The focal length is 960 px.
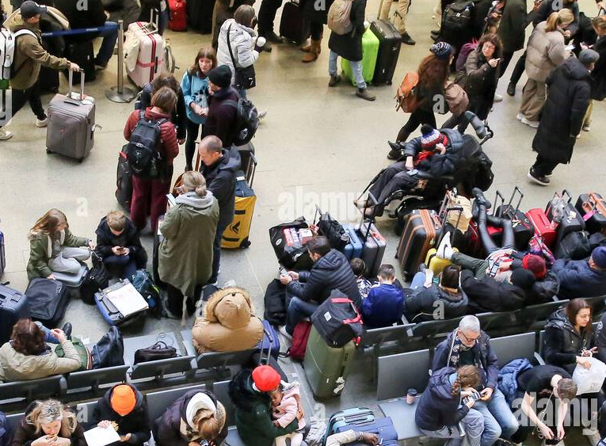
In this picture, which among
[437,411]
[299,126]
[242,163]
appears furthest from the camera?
[299,126]

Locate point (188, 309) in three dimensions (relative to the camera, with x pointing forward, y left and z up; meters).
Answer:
(8.64, 1.03, -0.78)

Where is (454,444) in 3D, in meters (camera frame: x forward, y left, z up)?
(7.63, -1.21, -1.77)

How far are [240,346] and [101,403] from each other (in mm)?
1226

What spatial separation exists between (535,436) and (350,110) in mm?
5292

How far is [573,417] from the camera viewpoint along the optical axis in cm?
804

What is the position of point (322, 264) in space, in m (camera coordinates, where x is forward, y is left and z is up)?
(7.91, -0.16, -0.35)

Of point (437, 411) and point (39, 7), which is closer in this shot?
point (437, 411)

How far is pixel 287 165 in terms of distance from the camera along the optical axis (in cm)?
1088

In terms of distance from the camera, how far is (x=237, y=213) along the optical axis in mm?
9190

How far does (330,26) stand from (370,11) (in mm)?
2504

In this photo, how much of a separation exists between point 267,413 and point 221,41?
189 inches

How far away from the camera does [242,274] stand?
9.26 meters

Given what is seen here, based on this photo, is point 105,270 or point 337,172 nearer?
point 105,270

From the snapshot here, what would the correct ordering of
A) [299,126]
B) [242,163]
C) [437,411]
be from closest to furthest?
[437,411] → [242,163] → [299,126]

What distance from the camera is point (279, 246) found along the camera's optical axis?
8784mm

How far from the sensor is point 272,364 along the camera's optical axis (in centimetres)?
753

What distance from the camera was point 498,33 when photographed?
40.2 ft

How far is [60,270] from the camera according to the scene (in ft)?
27.7

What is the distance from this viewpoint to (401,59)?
13329mm

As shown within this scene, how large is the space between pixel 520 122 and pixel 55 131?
19.2 feet

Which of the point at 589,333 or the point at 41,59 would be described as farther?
the point at 41,59

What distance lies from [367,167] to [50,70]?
3.79 m
